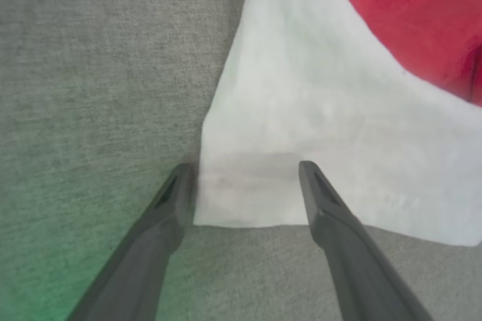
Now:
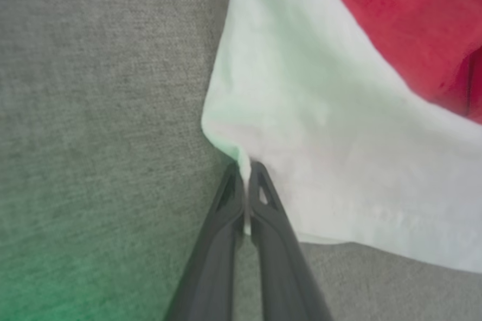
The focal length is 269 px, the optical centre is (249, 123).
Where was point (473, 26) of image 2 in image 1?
[476, 22]
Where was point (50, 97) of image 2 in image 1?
[99, 55]
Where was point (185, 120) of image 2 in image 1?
[208, 86]
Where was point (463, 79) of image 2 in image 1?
[466, 74]
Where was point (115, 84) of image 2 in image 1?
[152, 49]
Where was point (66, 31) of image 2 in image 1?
[114, 2]
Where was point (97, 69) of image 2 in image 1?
[138, 36]
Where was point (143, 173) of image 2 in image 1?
[171, 126]
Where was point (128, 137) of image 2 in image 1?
[160, 95]
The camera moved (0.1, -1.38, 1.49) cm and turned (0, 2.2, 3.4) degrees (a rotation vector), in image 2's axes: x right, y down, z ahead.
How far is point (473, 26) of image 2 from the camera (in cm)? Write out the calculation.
Match in image 1: (476, 22)
Lens distortion: too large to triangulate
Estimated depth ≈ 14.6 cm
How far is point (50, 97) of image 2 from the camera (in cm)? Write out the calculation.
Match in image 1: (99, 55)
Lens distortion: small
With the camera's turn undone = (99, 55) rotated by (0, -2.2, -3.4) degrees = (81, 63)
Disparity in y = 63 - 97 = -34 px
Pixels from centre = 63 - 123 = -60 px
Depth = (focal length × move down - pixels from centre × move ahead) / disparity = (269 × (-1.38) - (-60) × 1.49) / (-34) = (-371.22 - (-89.4)) / (-34) = -281.82 / (-34) = 8.3 cm
